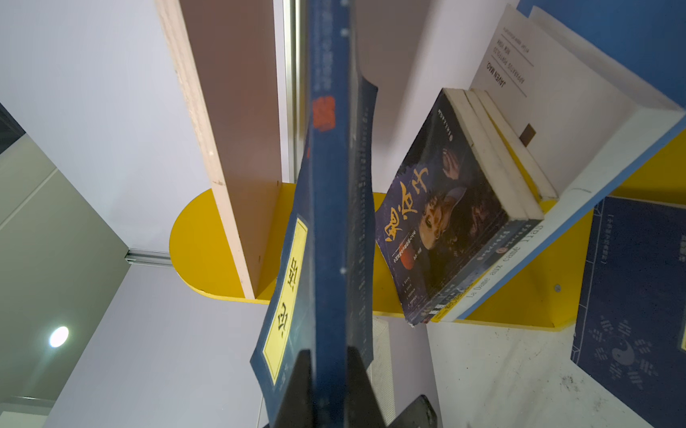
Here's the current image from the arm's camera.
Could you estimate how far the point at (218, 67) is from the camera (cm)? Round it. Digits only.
16
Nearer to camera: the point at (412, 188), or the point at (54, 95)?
point at (412, 188)
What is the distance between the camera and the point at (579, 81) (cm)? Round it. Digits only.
18
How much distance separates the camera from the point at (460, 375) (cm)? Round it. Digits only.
60
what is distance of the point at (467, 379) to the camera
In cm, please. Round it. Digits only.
57
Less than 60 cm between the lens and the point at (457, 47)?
yes
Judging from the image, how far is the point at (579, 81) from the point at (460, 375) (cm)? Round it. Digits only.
59
